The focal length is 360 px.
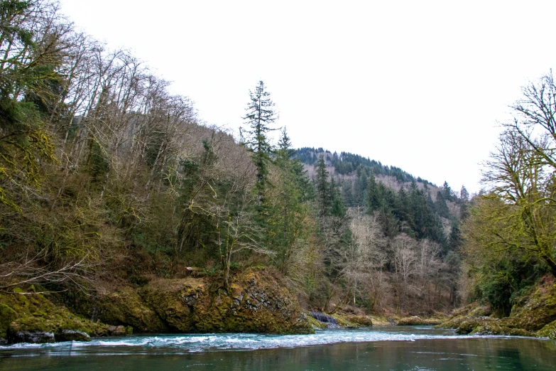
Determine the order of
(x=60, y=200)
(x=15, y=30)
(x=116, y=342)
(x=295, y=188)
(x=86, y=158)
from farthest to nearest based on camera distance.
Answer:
(x=295, y=188) > (x=86, y=158) > (x=60, y=200) > (x=116, y=342) > (x=15, y=30)

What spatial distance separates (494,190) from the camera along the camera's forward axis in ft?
70.8

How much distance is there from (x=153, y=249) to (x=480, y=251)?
2494 centimetres

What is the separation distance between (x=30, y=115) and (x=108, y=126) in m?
11.8

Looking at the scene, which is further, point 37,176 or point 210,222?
point 210,222

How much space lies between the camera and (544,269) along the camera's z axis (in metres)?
25.4

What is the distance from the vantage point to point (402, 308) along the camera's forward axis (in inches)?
2434

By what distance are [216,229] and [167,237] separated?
382cm

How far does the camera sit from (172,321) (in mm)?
21656

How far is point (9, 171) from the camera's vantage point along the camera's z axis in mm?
10820

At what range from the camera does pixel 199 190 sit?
27969 mm

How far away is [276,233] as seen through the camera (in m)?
30.0

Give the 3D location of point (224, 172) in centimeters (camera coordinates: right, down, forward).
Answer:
(-425, -105, 2883)

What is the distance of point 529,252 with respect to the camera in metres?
22.4

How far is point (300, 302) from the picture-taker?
36875 mm

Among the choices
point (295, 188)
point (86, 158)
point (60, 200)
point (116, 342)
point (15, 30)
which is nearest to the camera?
point (15, 30)

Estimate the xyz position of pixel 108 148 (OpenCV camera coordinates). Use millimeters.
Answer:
(-10940, -2367, 23391)

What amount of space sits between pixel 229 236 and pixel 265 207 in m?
4.02

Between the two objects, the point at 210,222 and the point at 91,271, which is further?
the point at 210,222

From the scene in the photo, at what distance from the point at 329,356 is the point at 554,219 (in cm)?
1624

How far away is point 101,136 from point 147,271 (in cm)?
961

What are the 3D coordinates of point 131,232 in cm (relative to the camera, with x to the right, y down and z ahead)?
(-1053, 340, 2602)
